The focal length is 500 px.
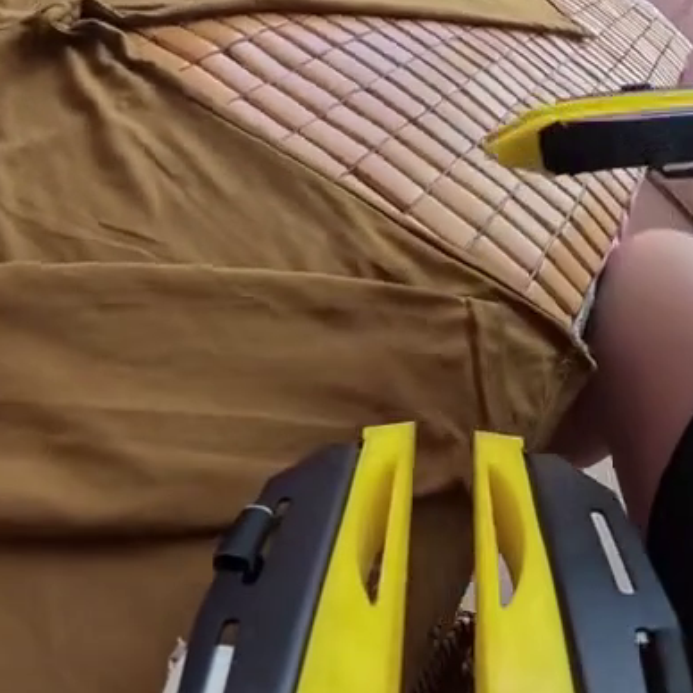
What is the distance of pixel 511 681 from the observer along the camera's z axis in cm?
5.7

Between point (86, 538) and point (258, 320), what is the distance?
10.3 cm

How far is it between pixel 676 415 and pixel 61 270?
312 millimetres

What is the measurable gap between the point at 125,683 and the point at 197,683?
10.7 centimetres

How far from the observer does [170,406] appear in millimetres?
181

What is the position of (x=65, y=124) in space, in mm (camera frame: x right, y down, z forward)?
(-139, -110, 219)

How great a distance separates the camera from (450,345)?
222mm

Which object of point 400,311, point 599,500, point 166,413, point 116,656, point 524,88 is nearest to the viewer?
point 599,500

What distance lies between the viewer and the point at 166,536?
16.1 centimetres

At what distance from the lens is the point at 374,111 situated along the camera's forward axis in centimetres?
28.5

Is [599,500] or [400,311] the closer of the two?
[599,500]

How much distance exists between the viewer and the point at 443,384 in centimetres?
21.3

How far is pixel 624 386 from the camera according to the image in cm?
28.1

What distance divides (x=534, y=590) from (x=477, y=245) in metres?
0.214

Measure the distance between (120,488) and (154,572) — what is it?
0.031 metres

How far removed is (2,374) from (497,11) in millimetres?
460

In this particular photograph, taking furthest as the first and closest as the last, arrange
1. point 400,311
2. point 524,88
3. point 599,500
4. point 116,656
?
point 524,88
point 400,311
point 116,656
point 599,500

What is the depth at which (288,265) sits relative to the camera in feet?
0.717

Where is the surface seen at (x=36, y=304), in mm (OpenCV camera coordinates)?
(-122, -20, 182)

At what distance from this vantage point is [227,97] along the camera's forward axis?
0.257 m

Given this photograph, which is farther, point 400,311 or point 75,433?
point 400,311

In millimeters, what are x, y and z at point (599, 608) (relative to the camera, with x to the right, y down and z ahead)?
(39, 41, 65)

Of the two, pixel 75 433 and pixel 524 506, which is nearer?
pixel 524 506
